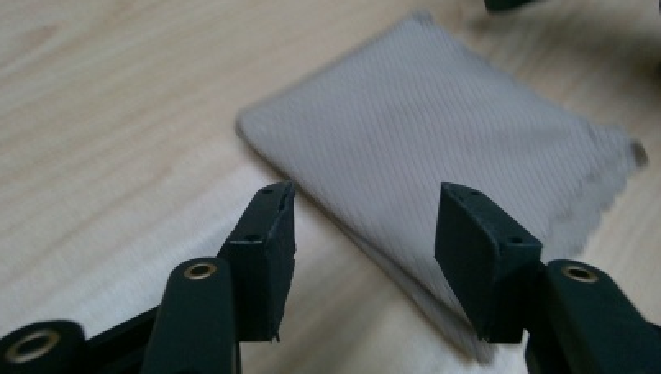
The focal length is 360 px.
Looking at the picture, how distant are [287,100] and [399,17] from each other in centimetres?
8.7

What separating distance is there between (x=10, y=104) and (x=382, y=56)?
15.8cm

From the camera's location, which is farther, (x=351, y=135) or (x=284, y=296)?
(x=351, y=135)

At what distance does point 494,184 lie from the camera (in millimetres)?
145

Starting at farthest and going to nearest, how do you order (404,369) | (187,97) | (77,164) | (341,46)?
(341,46) > (187,97) > (77,164) > (404,369)

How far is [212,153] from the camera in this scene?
5.41 inches

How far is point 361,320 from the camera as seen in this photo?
0.114 meters

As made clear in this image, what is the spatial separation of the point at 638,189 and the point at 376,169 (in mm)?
118

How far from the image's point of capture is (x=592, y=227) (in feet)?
0.464

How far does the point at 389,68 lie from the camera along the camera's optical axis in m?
0.171

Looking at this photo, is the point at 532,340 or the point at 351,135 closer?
the point at 532,340

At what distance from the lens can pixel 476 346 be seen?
11.3 cm

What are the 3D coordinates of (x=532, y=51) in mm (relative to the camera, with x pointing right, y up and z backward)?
(110, 74, -193)

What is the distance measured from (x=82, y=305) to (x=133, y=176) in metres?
0.046

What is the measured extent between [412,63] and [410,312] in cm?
11.9

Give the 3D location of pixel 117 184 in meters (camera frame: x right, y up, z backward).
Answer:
(-0.076, 0.001, -0.126)

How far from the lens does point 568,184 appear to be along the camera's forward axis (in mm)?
150

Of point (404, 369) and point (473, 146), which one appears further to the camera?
point (473, 146)

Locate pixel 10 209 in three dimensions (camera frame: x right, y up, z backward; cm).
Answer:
(-10.7, -0.7, -11.7)

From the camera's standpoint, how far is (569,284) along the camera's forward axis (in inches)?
2.43

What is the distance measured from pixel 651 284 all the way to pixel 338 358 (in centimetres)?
12.2

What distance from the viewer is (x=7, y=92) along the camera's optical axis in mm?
139

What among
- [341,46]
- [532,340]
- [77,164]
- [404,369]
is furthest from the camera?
[341,46]
